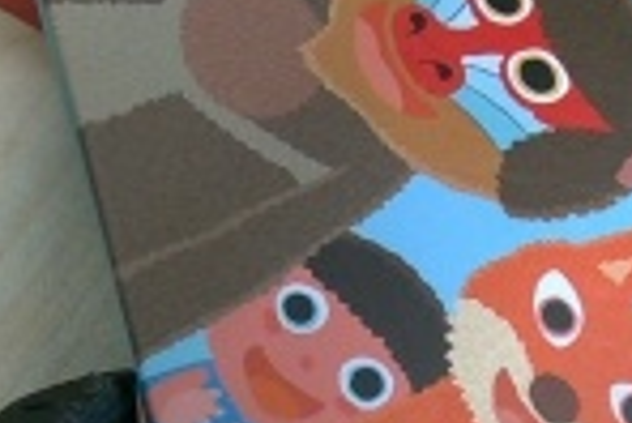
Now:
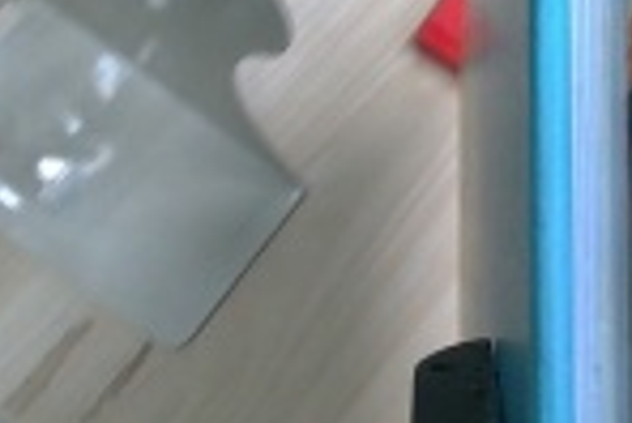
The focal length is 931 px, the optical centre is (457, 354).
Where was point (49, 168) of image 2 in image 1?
out of view
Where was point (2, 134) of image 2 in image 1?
out of view
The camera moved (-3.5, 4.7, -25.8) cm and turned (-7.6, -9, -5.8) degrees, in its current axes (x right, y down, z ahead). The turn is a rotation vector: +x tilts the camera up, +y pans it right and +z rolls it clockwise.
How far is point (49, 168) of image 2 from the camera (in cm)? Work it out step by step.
Same point in image 1: out of view, so can't triangulate
Depth by eye ≈ 36.1 cm
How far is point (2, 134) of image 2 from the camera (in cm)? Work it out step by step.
Same point in image 1: out of view, so can't triangulate
Depth by eye ≈ 36.0 cm
